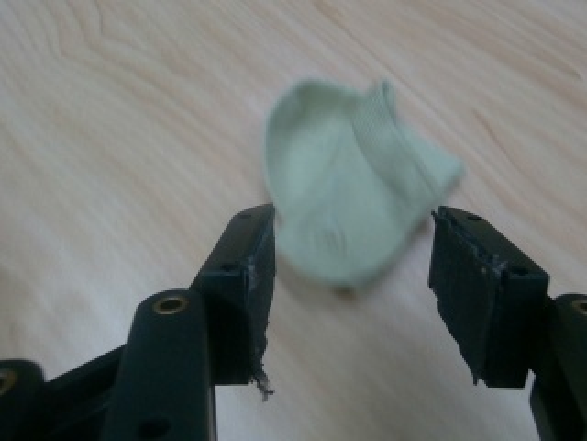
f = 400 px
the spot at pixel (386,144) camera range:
7.3 inches
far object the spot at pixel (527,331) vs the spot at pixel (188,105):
The spot at pixel (188,105)
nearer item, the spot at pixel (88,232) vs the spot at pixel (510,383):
The spot at pixel (510,383)
